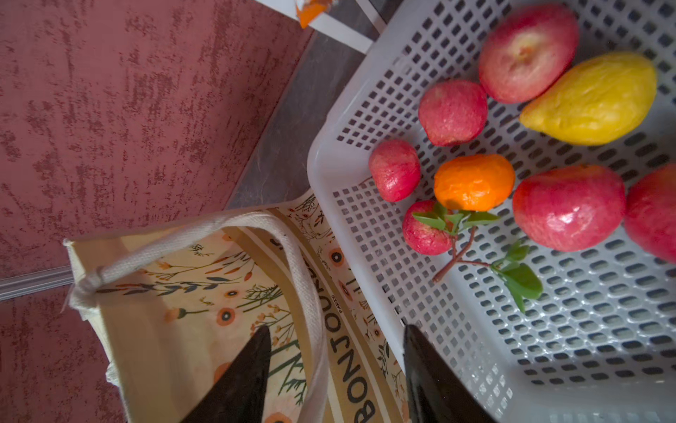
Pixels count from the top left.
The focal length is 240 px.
The yellow fruit at pixel column 595, row 104 lands on which side, left or right, if the image is flipped side-to-side?
Answer:
Left.
A horizontal line sweeps down the photo from the top edge. Which of the strap handle at pixel column 184, row 237 or the yellow fruit at pixel column 595, row 104 does it touch first?
Answer:
The yellow fruit.
To separate the strap handle at pixel column 184, row 237 from the yellow fruit at pixel column 595, row 104 by inserting the gripper between them, on which side of the strap handle at pixel column 184, row 237 does it enter in the image, right or left?
Answer:
Right.
Starting from the centre of the picture, which direction leads toward the smooth streaky red apple at pixel column 569, row 203, right or left?
Answer:
Right.
If the aim is to nudge the smooth streaky red apple at pixel column 569, row 203 so it ends up nearer the strap handle at pixel column 184, row 237, should the gripper contact the smooth streaky red apple at pixel column 569, row 203 on its left or right side from the camera's perspective?
Answer:
Right.
If this photo were flipped upside down, would the strap handle at pixel column 184, row 237 appear below the yellow fruit at pixel column 595, row 104?
Answer:
No.
